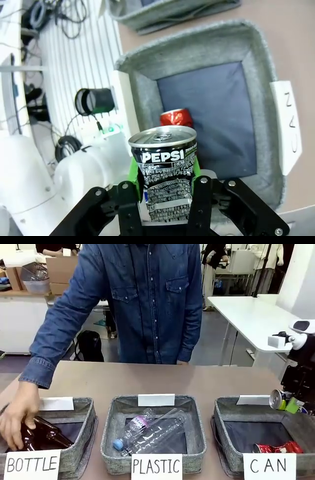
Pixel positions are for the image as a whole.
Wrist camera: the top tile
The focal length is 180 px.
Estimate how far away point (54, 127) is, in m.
0.690
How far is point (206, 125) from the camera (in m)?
0.320
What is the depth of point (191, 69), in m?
0.309
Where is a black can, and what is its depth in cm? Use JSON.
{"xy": [165, 173], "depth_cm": 12.0}
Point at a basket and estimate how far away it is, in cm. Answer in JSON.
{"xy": [197, 55], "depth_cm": 28.6}
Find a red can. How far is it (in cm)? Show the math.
Location: (175, 118)
Endpoints: (160, 118), (191, 118)
Apparent size = 191 - 160 = 31 px
True size ≈ 5.3 cm
Depth = focal length * true size / apparent size = 180 * 5.3 / 31 = 30.8 cm
